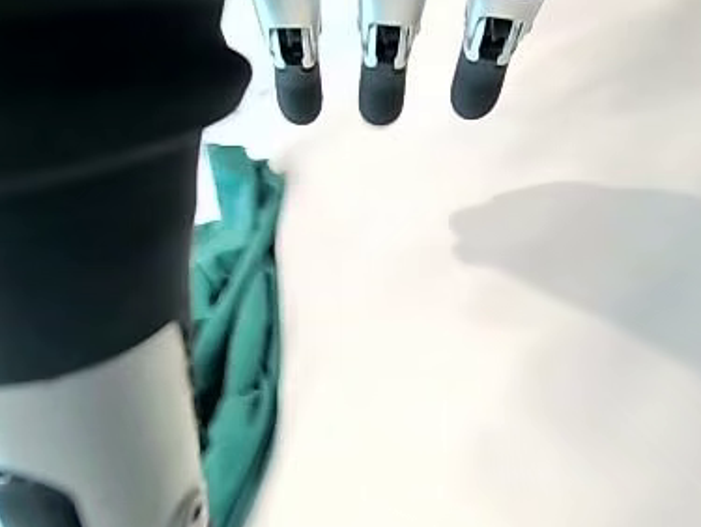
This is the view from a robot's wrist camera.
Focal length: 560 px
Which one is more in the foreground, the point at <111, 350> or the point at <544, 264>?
The point at <111, 350>.
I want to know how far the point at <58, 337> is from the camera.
Roughly 5.7 cm.
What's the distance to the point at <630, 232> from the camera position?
Roughly 18.3 cm.
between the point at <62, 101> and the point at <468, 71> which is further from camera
The point at <468, 71>.
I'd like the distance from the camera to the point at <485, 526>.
Roughly 17.2 cm.
